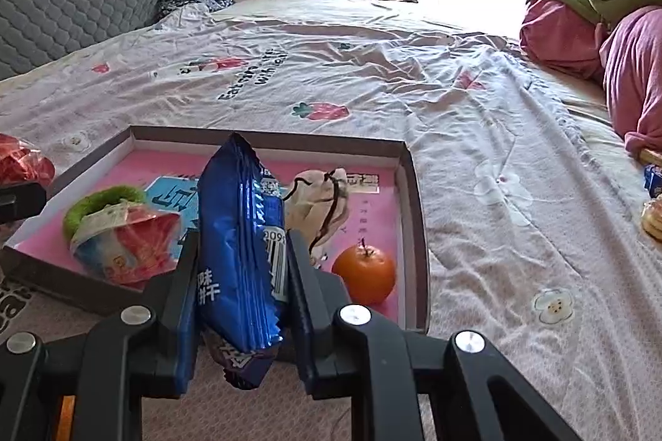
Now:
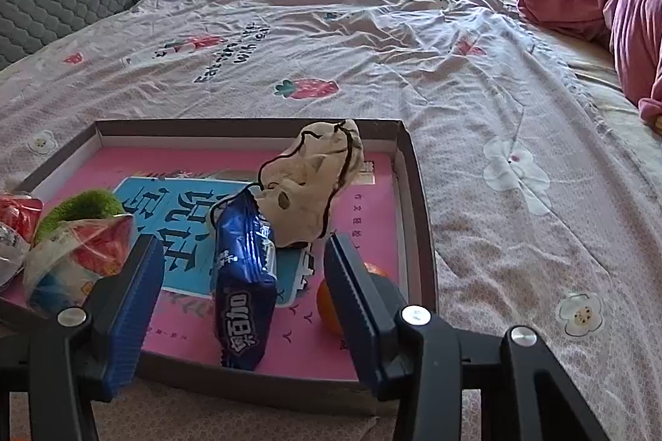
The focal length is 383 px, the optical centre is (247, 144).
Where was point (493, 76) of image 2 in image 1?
[489, 109]
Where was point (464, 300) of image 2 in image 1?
[452, 287]
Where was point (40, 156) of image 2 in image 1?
[75, 153]
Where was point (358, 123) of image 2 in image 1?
[366, 142]
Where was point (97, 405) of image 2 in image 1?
hidden
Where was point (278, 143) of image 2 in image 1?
[296, 155]
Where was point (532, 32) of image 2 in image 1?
[531, 70]
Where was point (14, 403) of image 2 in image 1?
hidden
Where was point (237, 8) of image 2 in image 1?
[257, 33]
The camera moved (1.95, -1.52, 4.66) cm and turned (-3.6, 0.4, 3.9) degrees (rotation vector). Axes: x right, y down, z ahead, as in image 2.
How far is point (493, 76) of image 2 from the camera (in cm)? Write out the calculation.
Same point in image 1: (489, 109)
Lens distortion: too large to triangulate
Depth ≈ 41.4 cm
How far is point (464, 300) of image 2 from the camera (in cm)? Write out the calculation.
Same point in image 1: (452, 287)
Lens distortion: too large to triangulate
Depth ≈ 17.5 cm
